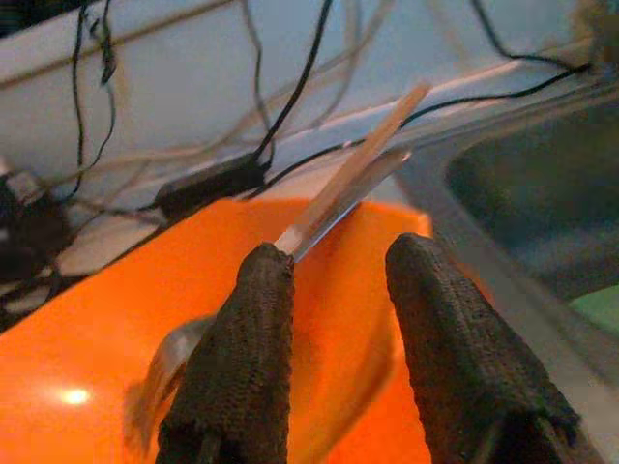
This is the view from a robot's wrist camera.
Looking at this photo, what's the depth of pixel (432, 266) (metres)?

0.081 metres

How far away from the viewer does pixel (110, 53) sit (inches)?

15.2 inches

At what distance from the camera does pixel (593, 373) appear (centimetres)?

15.6 centimetres

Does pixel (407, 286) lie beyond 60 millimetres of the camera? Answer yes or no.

yes

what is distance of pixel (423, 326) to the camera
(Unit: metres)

0.076 metres

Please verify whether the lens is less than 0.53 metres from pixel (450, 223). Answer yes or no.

yes

